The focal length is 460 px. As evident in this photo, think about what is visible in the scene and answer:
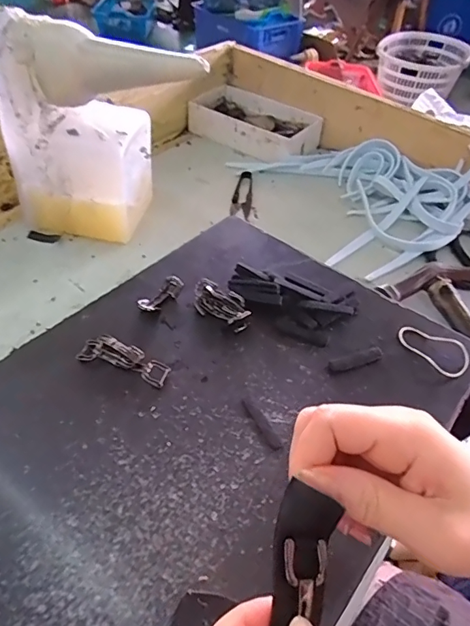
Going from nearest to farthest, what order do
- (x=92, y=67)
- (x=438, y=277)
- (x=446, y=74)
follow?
1. (x=92, y=67)
2. (x=438, y=277)
3. (x=446, y=74)

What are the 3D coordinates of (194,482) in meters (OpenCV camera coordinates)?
(-0.027, 0.113, 0.304)

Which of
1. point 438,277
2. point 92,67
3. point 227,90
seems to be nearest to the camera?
point 92,67

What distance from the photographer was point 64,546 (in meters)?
0.273

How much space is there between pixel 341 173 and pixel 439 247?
192 mm

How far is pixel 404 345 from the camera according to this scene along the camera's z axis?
39.8cm

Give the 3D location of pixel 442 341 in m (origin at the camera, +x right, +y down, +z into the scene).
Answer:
(0.180, 0.025, 0.395)

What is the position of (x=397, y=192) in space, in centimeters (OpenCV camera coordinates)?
(21.0, -15.6, 59.3)

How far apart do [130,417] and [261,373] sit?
107 mm

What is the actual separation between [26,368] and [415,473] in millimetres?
295

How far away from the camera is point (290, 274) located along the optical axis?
1.479 feet

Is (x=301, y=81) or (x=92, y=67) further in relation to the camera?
(x=301, y=81)

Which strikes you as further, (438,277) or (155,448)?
(438,277)

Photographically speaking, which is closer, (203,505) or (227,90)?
(203,505)

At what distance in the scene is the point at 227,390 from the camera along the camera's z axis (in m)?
0.356

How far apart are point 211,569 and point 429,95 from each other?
0.614 metres

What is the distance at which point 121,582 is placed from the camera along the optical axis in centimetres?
26.2

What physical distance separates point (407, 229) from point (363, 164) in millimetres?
139

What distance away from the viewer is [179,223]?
0.560 m

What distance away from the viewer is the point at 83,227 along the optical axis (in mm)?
506

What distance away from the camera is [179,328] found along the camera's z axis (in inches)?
15.69

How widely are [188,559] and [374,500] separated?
14.1 cm

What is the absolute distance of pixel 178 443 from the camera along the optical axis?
1.060ft
